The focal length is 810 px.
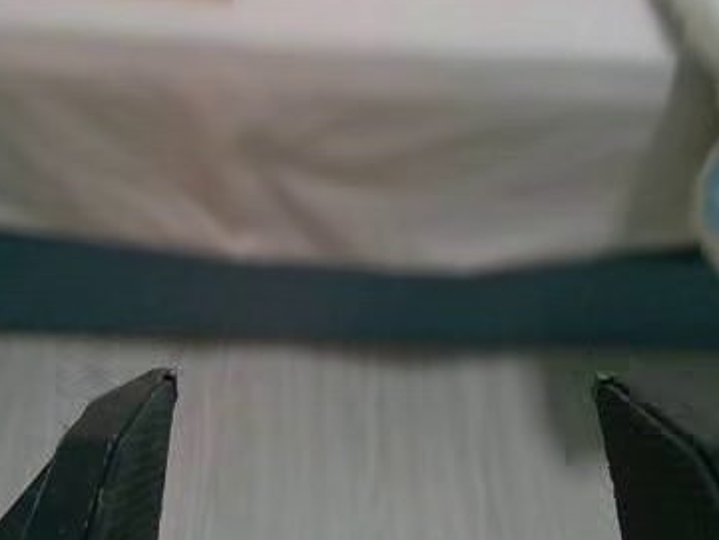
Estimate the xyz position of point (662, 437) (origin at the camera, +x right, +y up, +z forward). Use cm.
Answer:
(3.5, -1.9, 9.5)

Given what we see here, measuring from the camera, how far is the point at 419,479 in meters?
0.888

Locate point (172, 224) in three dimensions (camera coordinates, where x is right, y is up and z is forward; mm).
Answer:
(-178, 42, 765)

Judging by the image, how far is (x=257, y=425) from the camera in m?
0.900

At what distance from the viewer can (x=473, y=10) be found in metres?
0.706

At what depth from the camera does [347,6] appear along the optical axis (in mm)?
688

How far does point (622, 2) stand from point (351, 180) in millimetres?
282

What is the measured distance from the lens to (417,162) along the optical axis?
0.731m

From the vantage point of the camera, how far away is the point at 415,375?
0.979 m

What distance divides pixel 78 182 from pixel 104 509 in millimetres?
690

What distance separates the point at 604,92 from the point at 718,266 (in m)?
0.170

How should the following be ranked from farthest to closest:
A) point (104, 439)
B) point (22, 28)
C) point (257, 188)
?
point (257, 188) > point (22, 28) > point (104, 439)

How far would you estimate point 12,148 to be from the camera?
686mm

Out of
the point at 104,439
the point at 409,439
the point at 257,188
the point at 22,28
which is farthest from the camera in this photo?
the point at 409,439

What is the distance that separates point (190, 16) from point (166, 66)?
0.045 meters

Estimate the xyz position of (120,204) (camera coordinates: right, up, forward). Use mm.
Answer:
(-222, 60, 744)

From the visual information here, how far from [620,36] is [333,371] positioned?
1.578 feet

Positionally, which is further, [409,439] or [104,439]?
[409,439]

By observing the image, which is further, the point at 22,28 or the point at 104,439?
the point at 22,28

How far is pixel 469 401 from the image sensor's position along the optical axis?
3.172ft

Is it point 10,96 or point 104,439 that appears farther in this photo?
point 10,96

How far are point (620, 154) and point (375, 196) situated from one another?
0.721 ft

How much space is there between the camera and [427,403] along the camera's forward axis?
0.956 meters
